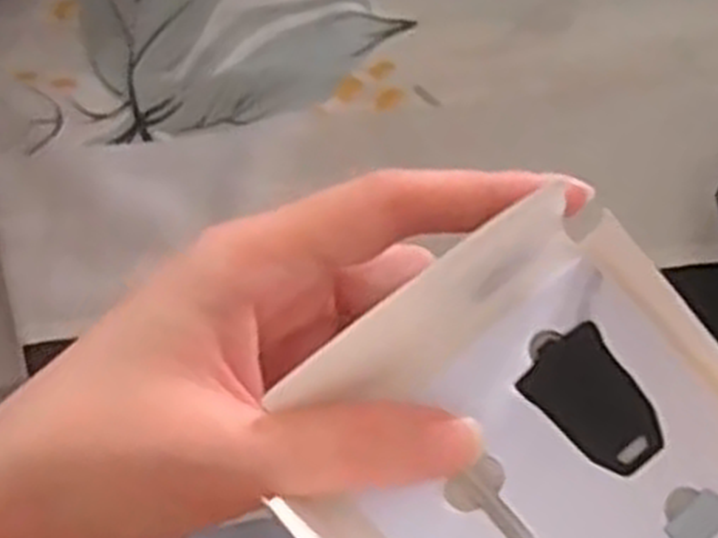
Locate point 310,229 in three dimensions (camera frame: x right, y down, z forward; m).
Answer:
(-0.010, -0.008, 0.233)

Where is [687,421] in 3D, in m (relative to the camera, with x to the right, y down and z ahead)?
(0.075, 0.034, 0.237)

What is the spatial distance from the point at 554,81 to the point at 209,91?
11.9 centimetres

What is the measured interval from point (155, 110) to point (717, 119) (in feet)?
0.625

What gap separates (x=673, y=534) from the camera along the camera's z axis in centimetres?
23.3

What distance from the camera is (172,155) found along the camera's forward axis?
0.375m

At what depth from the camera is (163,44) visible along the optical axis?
1.287 feet

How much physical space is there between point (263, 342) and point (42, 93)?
19.2 cm

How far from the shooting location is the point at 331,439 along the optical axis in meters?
0.221

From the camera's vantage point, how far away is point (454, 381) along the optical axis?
23.9 cm

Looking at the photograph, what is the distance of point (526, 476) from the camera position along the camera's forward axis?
23.6cm

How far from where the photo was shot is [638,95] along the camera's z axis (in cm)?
35.8

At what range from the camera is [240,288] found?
0.230 metres

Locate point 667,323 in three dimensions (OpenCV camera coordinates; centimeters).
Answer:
(7.1, 1.3, 24.1)

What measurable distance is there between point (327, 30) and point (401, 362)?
184 mm

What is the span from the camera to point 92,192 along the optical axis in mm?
372
